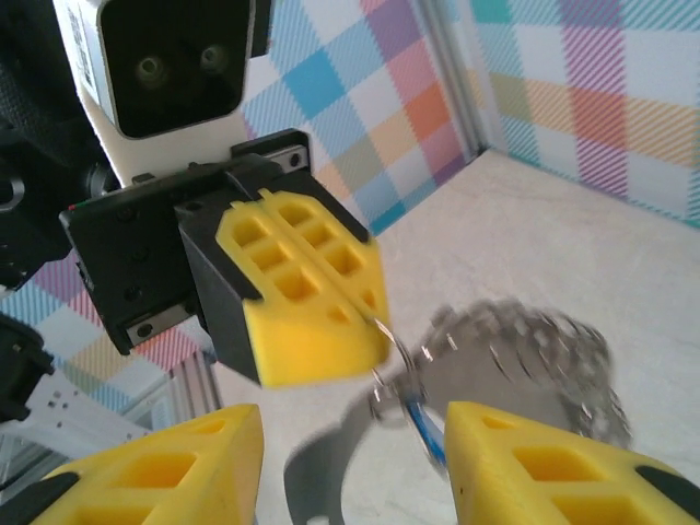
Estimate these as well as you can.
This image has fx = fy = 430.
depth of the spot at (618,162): 24.8 inches
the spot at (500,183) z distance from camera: 31.5 inches
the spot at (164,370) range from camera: 34.4 inches
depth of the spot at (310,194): 5.9 inches
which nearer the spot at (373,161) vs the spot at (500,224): the spot at (500,224)
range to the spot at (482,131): 35.3 inches
